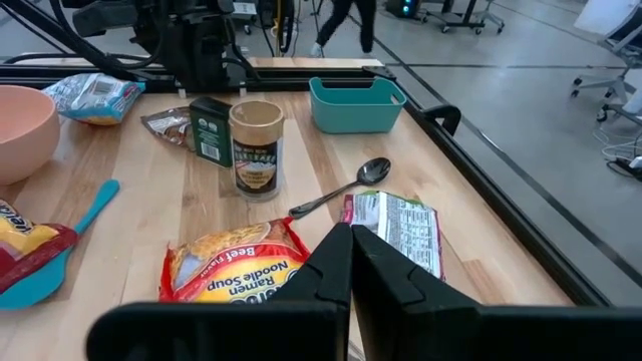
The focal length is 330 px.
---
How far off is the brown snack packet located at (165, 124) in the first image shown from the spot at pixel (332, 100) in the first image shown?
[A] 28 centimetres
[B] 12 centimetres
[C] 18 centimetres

[A] 28 centimetres

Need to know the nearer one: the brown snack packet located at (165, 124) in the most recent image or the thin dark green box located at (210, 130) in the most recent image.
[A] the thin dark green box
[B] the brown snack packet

[A] the thin dark green box

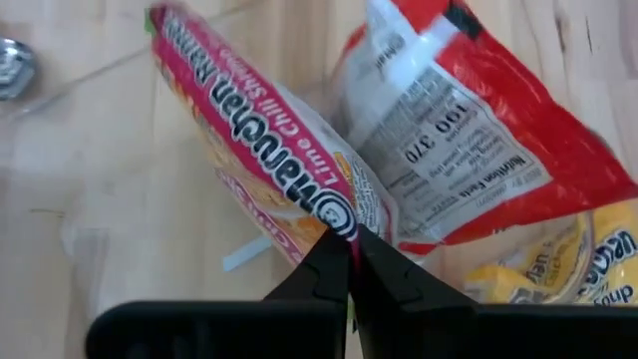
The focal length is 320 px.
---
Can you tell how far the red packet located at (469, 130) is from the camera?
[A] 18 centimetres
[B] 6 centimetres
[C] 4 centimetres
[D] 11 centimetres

[D] 11 centimetres

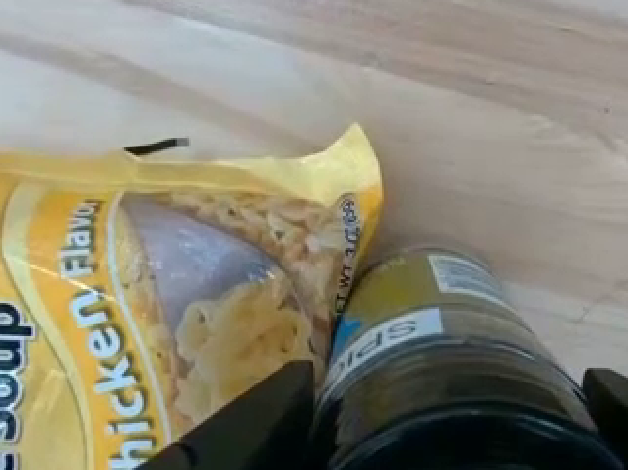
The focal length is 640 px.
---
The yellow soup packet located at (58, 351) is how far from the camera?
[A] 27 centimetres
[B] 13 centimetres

[B] 13 centimetres

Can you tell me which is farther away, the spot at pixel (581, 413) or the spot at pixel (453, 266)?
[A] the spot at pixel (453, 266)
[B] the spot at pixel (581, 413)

[A] the spot at pixel (453, 266)

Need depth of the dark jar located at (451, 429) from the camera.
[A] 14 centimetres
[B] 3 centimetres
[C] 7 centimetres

[C] 7 centimetres

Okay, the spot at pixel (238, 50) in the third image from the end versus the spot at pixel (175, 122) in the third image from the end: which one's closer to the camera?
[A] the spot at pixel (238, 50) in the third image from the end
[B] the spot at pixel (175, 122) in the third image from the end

[B] the spot at pixel (175, 122) in the third image from the end

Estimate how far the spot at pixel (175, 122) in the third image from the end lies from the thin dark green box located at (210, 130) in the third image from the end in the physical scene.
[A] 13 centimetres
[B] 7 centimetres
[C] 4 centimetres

[A] 13 centimetres

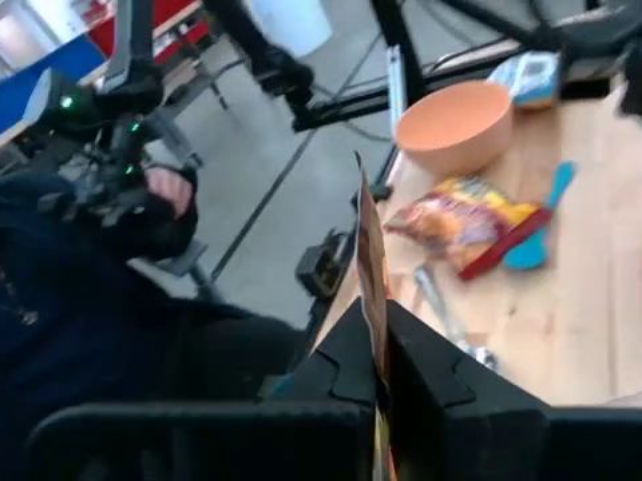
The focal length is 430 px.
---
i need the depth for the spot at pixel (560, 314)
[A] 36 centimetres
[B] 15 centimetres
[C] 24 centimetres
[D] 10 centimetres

[A] 36 centimetres

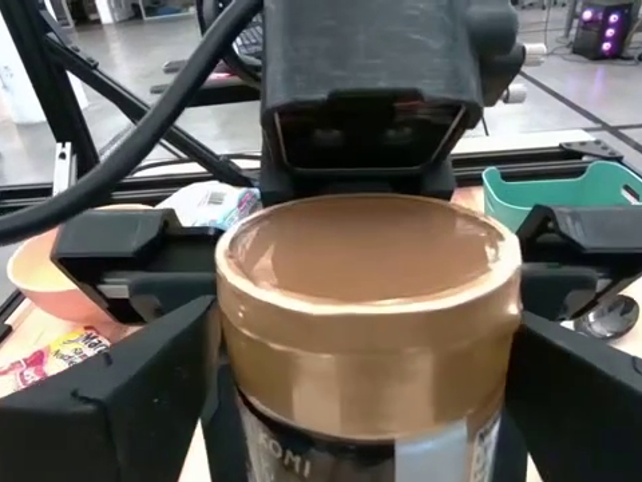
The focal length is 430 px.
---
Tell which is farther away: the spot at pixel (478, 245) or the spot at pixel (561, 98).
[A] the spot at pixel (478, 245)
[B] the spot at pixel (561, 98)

[B] the spot at pixel (561, 98)

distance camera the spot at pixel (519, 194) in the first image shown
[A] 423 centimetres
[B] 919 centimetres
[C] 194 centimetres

[C] 194 centimetres

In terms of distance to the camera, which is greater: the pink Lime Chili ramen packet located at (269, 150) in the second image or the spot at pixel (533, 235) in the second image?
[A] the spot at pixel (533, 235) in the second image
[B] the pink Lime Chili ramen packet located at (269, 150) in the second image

[A] the spot at pixel (533, 235) in the second image

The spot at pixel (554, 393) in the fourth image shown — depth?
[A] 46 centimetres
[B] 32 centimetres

[B] 32 centimetres

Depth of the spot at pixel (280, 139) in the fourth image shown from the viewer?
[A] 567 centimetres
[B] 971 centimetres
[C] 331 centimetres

[C] 331 centimetres

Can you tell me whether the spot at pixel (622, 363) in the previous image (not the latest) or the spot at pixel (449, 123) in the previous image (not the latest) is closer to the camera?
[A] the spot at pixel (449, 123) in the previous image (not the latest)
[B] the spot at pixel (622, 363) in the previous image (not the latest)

[B] the spot at pixel (622, 363) in the previous image (not the latest)

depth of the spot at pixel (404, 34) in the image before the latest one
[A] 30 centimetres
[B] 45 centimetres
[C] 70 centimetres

[C] 70 centimetres

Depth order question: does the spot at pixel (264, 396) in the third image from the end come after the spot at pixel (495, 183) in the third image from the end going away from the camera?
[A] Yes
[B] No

[B] No

